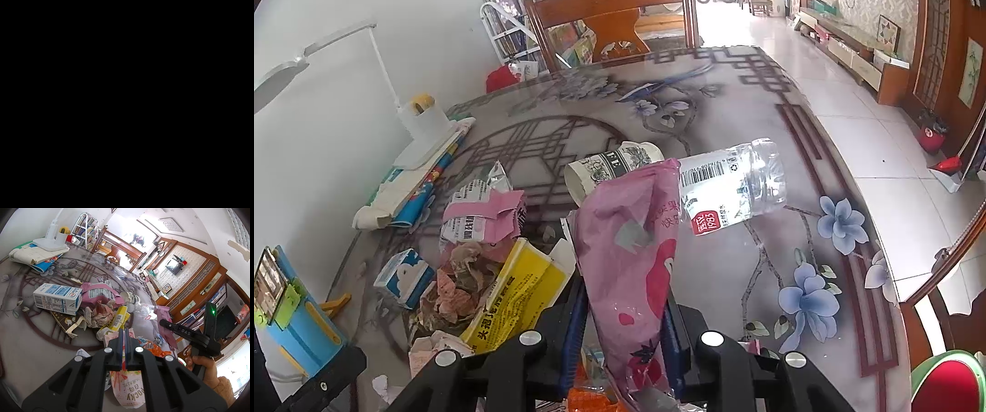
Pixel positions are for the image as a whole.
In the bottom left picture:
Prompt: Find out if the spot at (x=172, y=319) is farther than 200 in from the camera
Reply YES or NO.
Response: NO

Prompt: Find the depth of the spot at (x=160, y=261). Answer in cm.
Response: 367 cm

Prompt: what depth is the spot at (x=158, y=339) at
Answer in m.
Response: 0.35 m

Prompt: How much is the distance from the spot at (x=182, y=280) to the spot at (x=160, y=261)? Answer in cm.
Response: 168 cm

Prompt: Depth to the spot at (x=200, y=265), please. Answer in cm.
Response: 194 cm

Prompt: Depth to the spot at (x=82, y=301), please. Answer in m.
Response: 0.23 m

